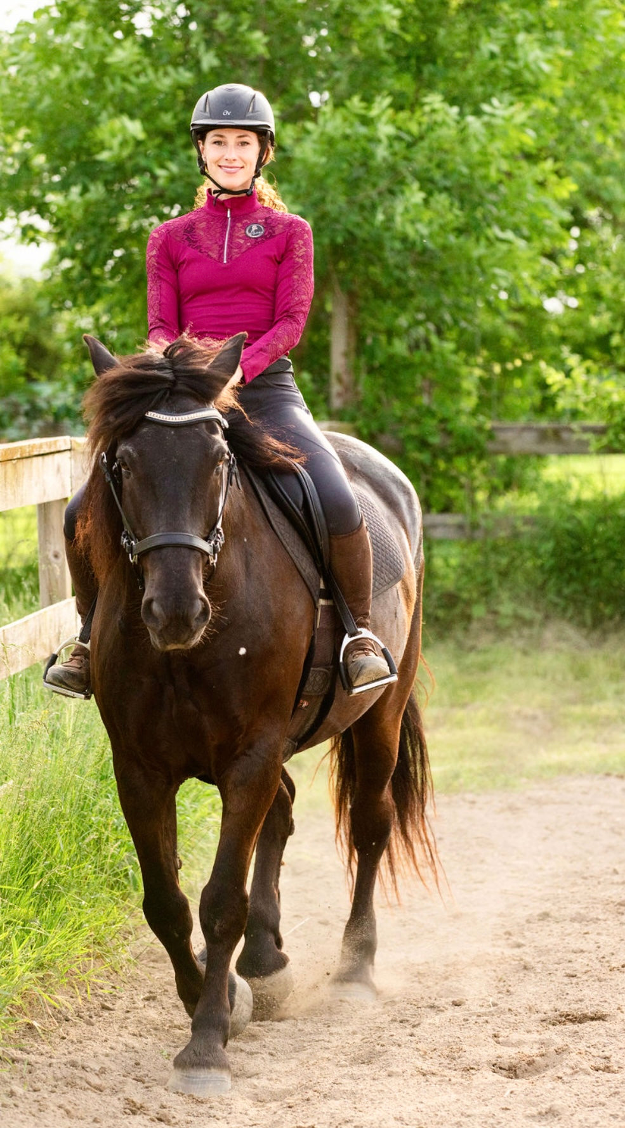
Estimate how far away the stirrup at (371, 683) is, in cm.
822.7
